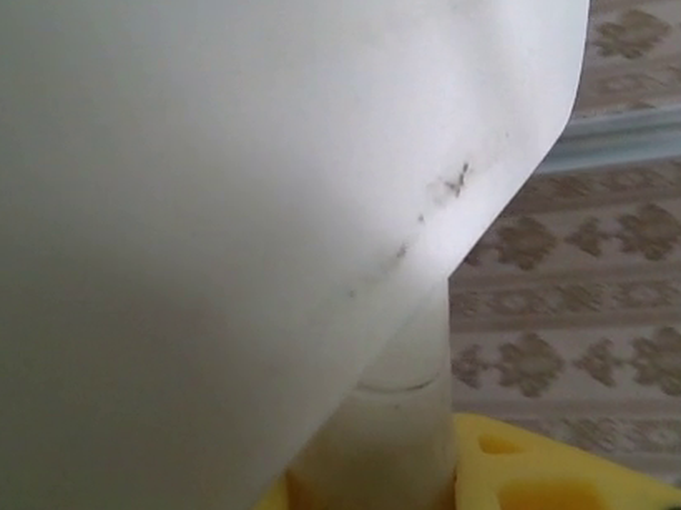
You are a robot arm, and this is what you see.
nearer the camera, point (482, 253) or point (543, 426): point (543, 426)
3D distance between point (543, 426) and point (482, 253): 0.206 m
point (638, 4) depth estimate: 0.571 m
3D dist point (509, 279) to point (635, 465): 0.226 m
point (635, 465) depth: 0.600 m
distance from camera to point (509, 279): 0.729 m
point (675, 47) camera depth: 0.614 m
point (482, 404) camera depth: 0.683 m
